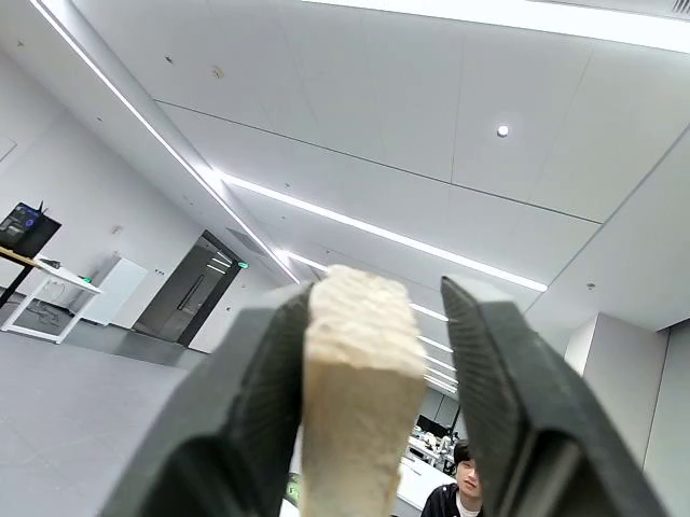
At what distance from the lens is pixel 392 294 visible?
0.095 m

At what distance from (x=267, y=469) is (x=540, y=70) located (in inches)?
80.59

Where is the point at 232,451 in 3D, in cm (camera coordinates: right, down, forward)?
(-1.9, 2.7, 5.0)

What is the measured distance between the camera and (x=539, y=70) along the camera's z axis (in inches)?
62.16

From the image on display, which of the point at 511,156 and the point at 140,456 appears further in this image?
the point at 511,156

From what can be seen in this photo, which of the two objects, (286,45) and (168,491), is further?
(286,45)

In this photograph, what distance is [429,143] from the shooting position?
2228 mm

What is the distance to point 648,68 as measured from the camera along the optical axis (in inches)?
54.19

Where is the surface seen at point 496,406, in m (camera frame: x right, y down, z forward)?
(0.027, 0.025, 0.063)

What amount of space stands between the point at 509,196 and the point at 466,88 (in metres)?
0.856

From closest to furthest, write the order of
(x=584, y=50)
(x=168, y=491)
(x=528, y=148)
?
(x=168, y=491), (x=584, y=50), (x=528, y=148)

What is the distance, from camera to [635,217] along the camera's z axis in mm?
2045

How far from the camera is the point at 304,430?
75 mm

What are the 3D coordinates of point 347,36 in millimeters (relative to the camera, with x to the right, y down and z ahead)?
(-45, -1336, 1816)

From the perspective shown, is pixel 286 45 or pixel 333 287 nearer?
pixel 333 287

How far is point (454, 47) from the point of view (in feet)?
5.392

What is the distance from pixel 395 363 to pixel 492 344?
0.066 feet

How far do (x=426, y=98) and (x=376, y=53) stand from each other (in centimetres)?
37.6

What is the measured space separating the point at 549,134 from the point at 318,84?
1.459 meters

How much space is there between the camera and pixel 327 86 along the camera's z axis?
2.171 metres

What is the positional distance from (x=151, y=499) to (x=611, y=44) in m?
2.012

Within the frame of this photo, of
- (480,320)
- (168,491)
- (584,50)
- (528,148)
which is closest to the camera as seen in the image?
(168,491)

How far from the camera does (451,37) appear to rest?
1.608 meters
